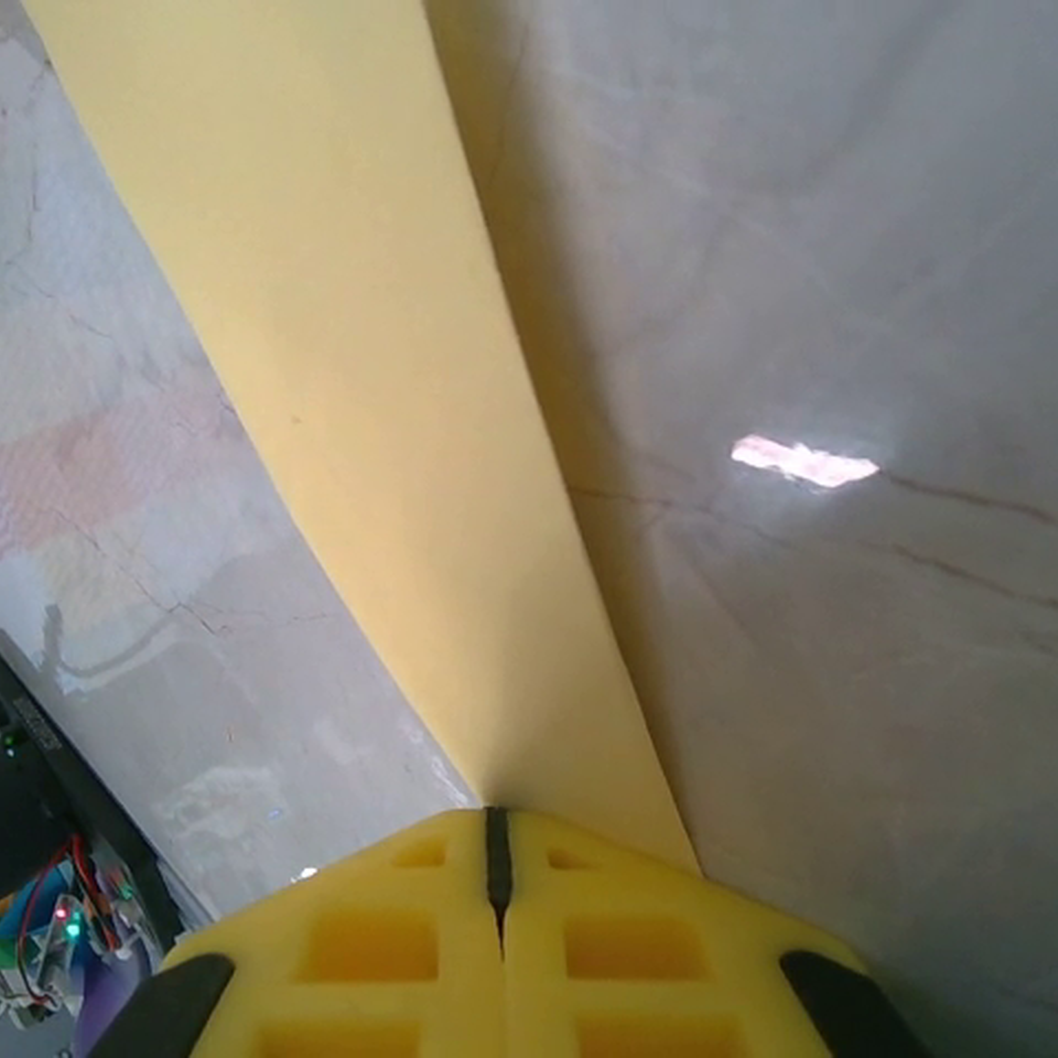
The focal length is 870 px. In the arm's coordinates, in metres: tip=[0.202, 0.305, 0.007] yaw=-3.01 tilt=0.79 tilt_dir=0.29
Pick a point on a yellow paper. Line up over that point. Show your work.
Yellow paper: at (274, 137)
Going straight down, the gripper lands at: (527, 839)
Gap right in the picture ~ -0.026 m
Gap up in the picture ~ 0.069 m
Picture right, in the arm's axes = (cos(yaw), sin(yaw)) = (cos(-3.01), sin(-3.01)) = (-0.991, -0.131)
Picture up, in the arm's axes = (-sin(yaw), cos(yaw)) = (0.131, -0.991)
Move = gap right * picture right + gap up * picture up = -0.026 * (-0.991, -0.131) + 0.069 * (0.131, -0.991) = (0.035, -0.065) m
New position = tip + move = (0.202, 0.305) + (0.035, -0.065) = (0.237, 0.240) m
Length of the move = sqrt(0.035**2 + (-0.065)**2) = 0.074 m
Lined up already (within 0.02 m)? 0.074 >= 0.02, so no
